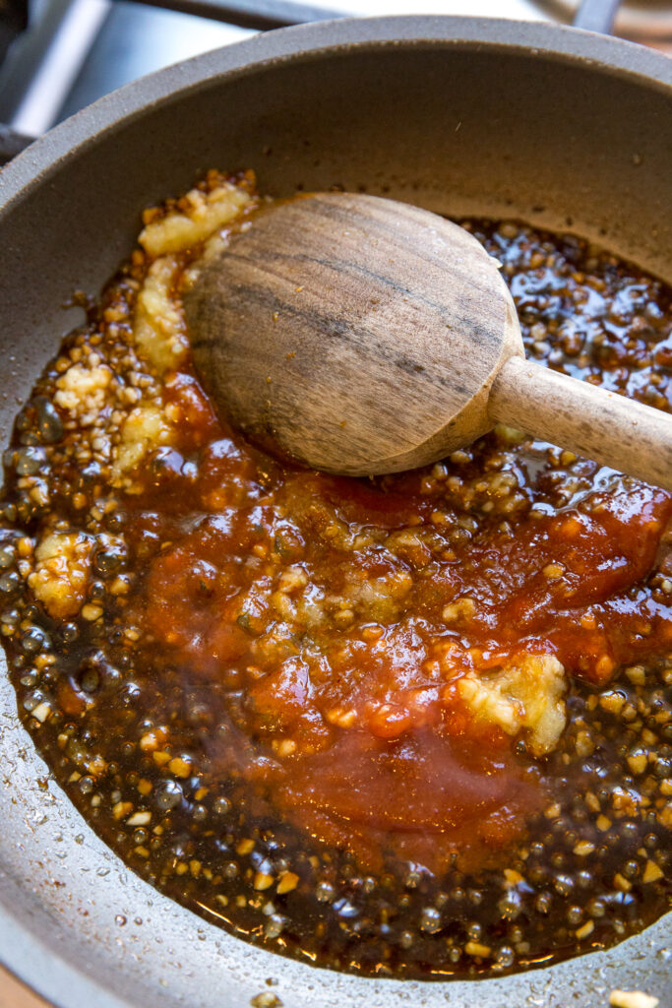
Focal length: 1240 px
please estimate depth for point [50, 190] 24.5 cm.
Depth reading at the wooden spoon head? 23.3 cm.
What's the depth of point [25, 470] in this frame? 25.1 cm.
Camera-to-point [188, 733] range? 23.1 cm.
Less than 30 cm between the lens and point [113, 750]? Write 1 for yes and 0 for no. 1
Between the wooden spoon head at [353, 333] and point [50, 190], what's the distance? 6.8 cm.
